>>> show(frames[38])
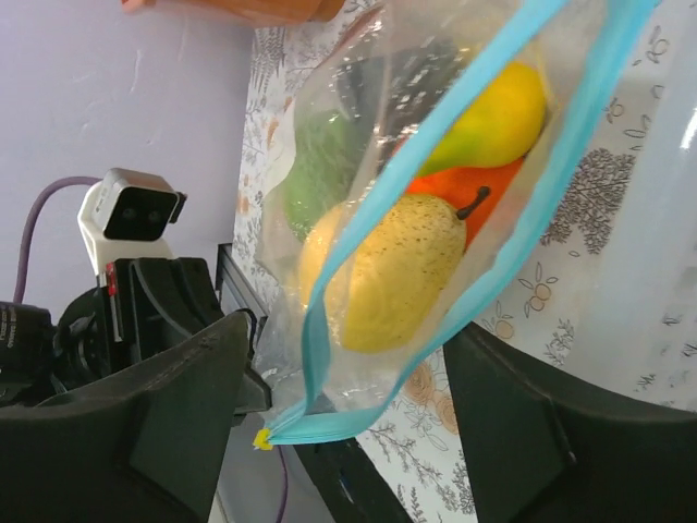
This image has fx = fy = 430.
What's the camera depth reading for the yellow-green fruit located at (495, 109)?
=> 179 millimetres
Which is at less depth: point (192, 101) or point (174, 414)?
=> Point (174, 414)
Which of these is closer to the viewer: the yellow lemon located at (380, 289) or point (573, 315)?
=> The yellow lemon located at (380, 289)
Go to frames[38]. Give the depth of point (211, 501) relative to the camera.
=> 113 millimetres
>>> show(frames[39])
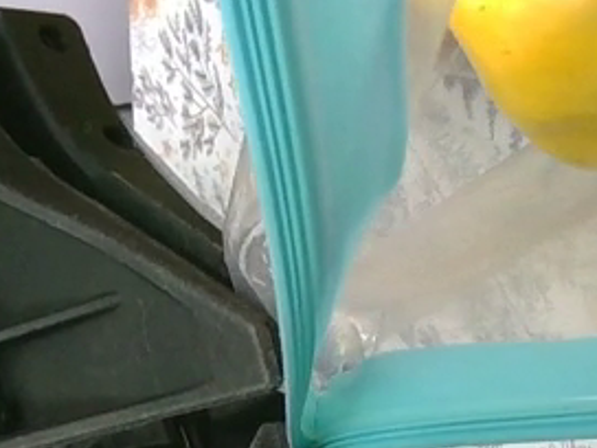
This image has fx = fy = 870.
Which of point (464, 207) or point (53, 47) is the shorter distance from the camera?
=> Point (53, 47)
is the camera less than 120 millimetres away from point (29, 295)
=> Nope
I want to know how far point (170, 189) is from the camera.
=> 184 millimetres
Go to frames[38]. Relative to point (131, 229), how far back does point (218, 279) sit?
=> 501 millimetres
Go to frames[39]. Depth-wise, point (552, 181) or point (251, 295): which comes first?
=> Point (251, 295)
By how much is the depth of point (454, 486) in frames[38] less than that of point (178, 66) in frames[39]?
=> 240 millimetres
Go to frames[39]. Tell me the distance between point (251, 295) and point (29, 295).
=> 50 millimetres
